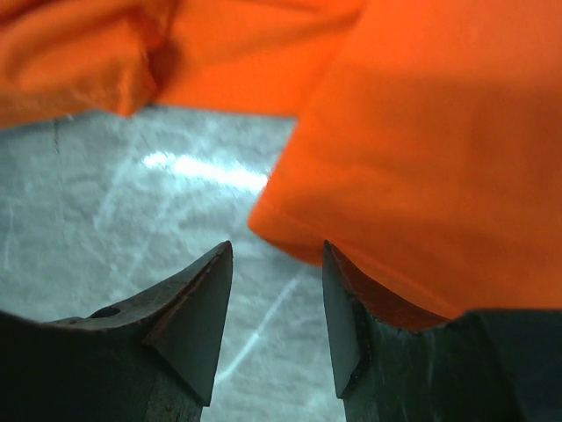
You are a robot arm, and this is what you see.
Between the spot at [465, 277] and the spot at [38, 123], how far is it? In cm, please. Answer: 21.7
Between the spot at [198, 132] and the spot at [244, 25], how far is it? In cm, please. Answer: 5.2
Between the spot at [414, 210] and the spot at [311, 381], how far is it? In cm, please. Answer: 12.1
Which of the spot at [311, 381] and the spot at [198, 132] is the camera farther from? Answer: spot at [311, 381]
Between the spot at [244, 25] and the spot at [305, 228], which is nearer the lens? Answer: spot at [244, 25]
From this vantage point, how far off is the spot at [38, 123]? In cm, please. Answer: 17.5
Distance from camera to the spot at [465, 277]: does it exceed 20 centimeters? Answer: No
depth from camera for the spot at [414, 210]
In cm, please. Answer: 13.4
